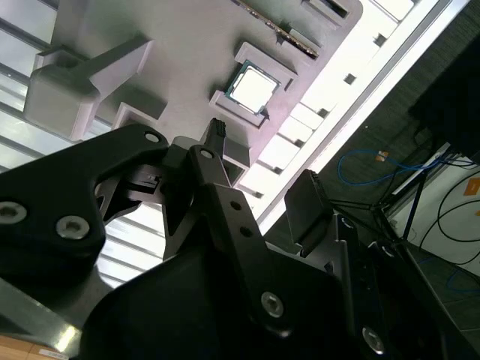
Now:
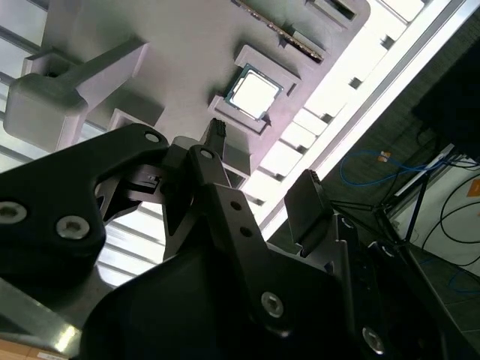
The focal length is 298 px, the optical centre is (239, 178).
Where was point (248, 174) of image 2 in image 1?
[247, 166]
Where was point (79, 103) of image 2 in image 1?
[92, 91]
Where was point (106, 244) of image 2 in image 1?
[110, 237]
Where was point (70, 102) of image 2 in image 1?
[85, 90]
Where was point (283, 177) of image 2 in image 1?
[281, 170]
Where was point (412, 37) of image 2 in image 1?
[403, 35]
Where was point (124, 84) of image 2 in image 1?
[130, 79]
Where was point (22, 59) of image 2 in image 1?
[33, 55]
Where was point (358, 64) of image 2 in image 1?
[352, 61]
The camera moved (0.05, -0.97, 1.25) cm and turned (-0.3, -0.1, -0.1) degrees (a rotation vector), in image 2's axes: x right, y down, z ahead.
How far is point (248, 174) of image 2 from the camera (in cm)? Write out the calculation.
Match in image 1: (247, 166)
Lens distortion: small
Corrected for the turn = (247, 166) rotated by (0.3, 0.1, 0.1) degrees = (248, 164)
Disparity in y = 164 - 174 = -10 px
Pixels from centre = 164 - 178 = -14 px
Depth = (focal length × move down - pixels from centre × move ahead) / disparity = (298 × (-0.97) - (-14) × 1.25) / (-10) = (-289.06 - (-17.5)) / (-10) = -271.56 / (-10) = 27.2 cm
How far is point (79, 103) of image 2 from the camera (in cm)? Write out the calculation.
Match in image 1: (92, 91)
Lens distortion: small
Corrected for the turn = (92, 91) rotated by (0.3, 0.1, 0.1) degrees = (93, 89)
Disparity in x = 93 - 79 = 14 px
Pixels from centre = 93 - 239 = -146 px
Depth = (focal length × move right - pixels from centre × move ahead) / disparity = (298 × 0.05 - (-146) × 1.25) / 14 = (14.9 - (-182.5)) / 14 = 197.4 / 14 = 14.1 cm
